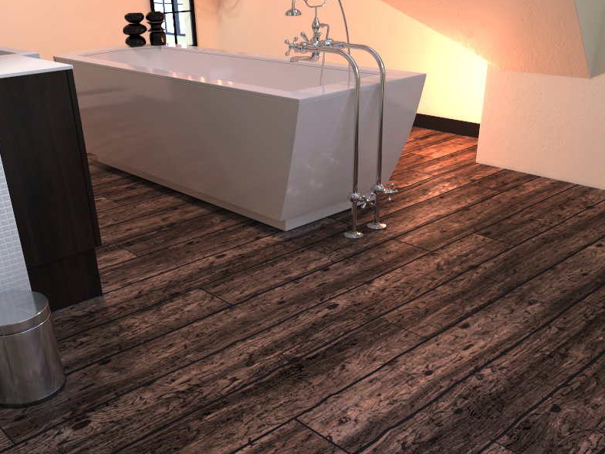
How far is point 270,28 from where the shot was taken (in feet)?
19.3

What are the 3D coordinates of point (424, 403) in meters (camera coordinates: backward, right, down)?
(-1.92, 0.34, 0.50)

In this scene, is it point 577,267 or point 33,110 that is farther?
point 577,267

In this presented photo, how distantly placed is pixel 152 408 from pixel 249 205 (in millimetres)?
1375

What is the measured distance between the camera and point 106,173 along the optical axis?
404 cm

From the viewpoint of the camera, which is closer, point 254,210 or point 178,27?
point 254,210

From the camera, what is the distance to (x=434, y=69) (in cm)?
481

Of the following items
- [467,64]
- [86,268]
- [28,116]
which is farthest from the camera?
[467,64]

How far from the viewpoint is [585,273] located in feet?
8.84

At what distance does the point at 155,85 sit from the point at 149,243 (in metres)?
0.82

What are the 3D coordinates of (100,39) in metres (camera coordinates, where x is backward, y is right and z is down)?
(-5.66, -1.68, -1.56)

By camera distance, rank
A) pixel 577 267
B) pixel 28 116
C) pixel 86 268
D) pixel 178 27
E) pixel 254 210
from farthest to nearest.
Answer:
pixel 178 27 > pixel 254 210 > pixel 577 267 > pixel 86 268 > pixel 28 116

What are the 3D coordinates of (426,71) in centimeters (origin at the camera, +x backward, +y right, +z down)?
(-487, 87, -109)

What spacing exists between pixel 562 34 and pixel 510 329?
1.77m

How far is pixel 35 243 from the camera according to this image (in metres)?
2.28

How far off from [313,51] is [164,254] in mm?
1069

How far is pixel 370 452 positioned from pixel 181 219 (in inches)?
72.6

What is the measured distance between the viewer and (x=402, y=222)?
3224 mm

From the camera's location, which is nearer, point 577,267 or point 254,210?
point 577,267

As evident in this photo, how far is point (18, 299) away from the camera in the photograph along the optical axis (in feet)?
6.24

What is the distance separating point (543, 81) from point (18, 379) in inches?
119

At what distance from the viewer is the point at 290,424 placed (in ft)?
6.02

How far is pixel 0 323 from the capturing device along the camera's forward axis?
178 centimetres
